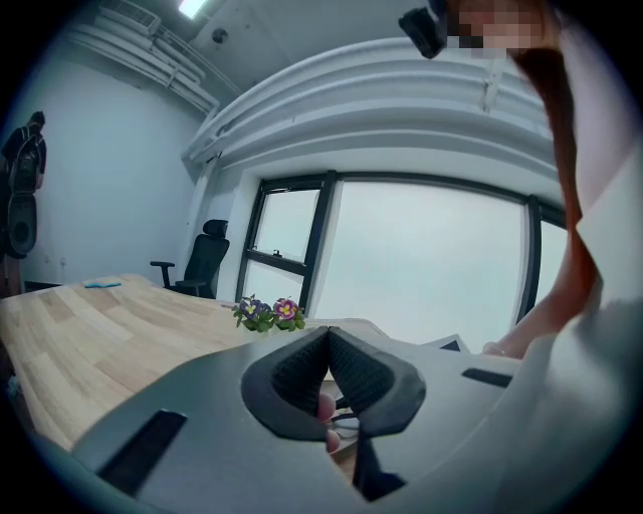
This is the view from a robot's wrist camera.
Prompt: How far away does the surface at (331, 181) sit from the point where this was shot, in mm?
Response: The depth is 1215 mm.

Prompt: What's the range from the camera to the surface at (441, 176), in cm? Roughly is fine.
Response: About 88 cm from the camera.

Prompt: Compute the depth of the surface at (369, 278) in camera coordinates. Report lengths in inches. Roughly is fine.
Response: Close to 44 in.

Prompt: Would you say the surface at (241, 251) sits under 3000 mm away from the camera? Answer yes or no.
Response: Yes

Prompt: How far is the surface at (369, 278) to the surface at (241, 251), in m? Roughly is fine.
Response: Around 1.38 m, point to point.

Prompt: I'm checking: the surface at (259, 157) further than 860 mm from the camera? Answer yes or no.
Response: Yes

